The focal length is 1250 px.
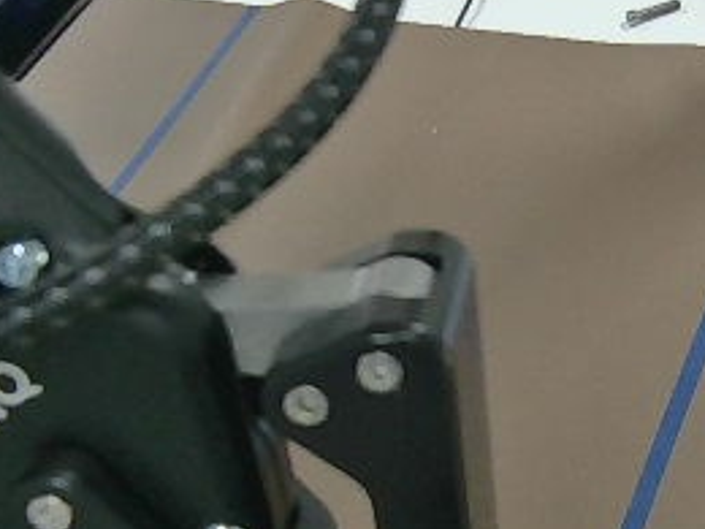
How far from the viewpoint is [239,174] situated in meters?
0.151

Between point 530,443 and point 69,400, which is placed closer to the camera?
point 69,400

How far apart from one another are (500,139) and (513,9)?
28.4 cm

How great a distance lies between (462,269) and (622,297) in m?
0.488

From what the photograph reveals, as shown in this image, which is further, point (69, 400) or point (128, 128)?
point (128, 128)

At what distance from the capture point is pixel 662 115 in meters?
0.723

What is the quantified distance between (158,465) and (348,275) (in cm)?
3.6

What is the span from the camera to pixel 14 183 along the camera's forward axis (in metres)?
0.159

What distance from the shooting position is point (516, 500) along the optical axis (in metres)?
0.584

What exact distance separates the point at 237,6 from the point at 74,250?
786mm

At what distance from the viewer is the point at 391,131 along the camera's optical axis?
782 mm

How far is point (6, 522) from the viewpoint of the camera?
17.4 centimetres

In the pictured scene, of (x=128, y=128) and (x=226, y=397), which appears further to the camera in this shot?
(x=128, y=128)

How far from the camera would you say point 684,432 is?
0.581 meters

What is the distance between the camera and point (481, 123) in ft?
2.506

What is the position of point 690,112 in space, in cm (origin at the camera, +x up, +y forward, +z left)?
(8.8, 71.7, -19.6)

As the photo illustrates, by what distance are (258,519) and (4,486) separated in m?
0.034

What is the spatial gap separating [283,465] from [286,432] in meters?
0.014

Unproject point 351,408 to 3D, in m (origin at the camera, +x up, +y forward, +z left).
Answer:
(-0.019, 0.166, 0.000)

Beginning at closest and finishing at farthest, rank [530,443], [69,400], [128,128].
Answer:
[69,400] < [530,443] < [128,128]

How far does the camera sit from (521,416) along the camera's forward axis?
2.016ft

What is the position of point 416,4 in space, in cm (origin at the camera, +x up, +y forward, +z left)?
(21.4, 104.0, -5.3)

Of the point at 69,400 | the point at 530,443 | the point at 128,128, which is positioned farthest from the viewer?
the point at 128,128
